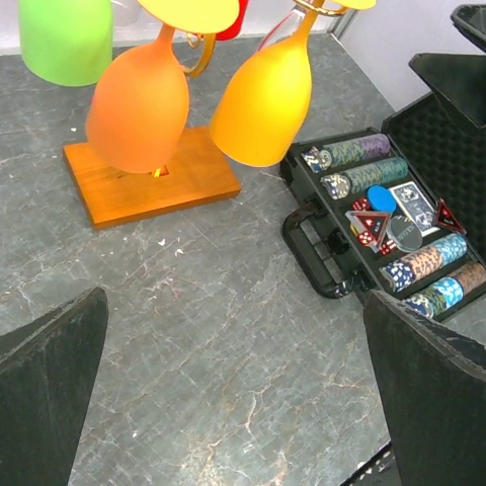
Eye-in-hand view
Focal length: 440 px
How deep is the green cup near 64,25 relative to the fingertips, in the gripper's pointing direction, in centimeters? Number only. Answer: 28.6
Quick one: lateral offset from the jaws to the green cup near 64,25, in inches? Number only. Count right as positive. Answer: -5.6
